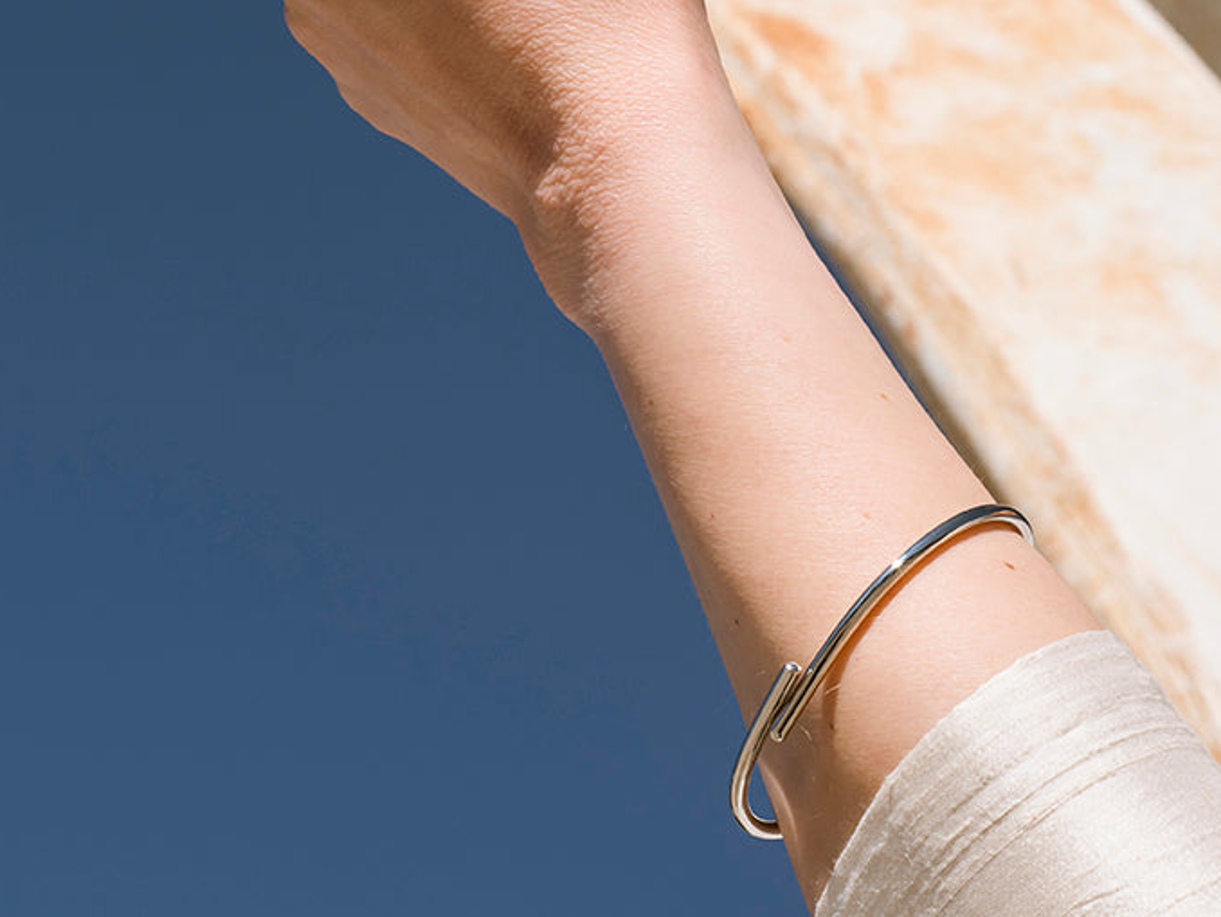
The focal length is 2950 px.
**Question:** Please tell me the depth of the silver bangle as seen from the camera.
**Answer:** 478 mm.

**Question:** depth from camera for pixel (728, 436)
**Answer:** I'd say 501 mm.

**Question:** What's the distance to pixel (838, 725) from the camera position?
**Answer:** Somewhere near 480 mm.

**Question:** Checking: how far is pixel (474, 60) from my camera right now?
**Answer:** The depth is 569 mm.

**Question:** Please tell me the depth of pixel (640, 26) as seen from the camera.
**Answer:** Maybe 555 mm.

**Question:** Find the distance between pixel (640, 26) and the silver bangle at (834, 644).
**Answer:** approx 134 mm

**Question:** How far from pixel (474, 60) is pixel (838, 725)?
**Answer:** About 158 mm.

